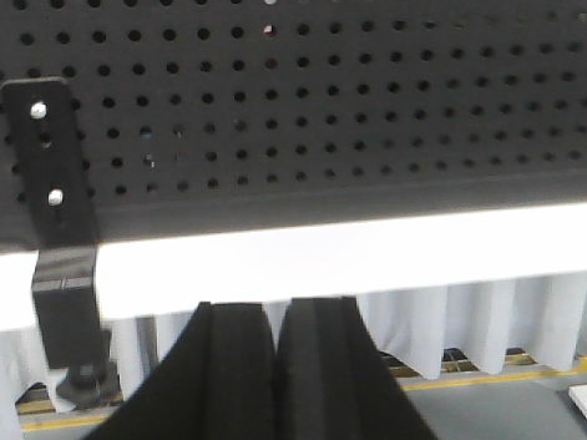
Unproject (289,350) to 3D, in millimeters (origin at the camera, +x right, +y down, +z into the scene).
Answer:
(-1, 20, 96)

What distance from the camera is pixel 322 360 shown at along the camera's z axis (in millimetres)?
94

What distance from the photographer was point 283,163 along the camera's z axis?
32.9 cm

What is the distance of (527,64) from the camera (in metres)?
0.324

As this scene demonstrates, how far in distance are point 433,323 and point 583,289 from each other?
1.055 ft

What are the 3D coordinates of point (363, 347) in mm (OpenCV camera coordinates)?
(11, 20, 98)

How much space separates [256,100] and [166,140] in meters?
0.050

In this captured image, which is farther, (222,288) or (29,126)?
(222,288)

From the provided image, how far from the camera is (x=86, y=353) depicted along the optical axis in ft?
1.076

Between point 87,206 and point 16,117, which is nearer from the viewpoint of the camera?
point 16,117

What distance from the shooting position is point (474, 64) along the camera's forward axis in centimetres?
31.9

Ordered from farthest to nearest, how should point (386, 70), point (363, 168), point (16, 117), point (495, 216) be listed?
1. point (495, 216)
2. point (363, 168)
3. point (386, 70)
4. point (16, 117)

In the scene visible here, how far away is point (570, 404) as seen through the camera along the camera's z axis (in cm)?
137.0

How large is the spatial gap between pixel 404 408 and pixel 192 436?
1.11 inches

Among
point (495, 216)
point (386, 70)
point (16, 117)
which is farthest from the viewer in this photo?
point (495, 216)

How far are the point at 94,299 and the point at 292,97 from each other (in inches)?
5.65

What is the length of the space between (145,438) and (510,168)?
320mm

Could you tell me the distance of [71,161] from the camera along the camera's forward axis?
30.4 centimetres

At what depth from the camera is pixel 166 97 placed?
0.982 feet

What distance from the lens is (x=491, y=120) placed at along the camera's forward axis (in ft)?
1.108

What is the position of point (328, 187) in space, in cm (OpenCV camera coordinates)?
(1.9, -1.8, 34.2)

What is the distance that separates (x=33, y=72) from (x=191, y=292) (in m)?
0.135

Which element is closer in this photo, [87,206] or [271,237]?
[87,206]
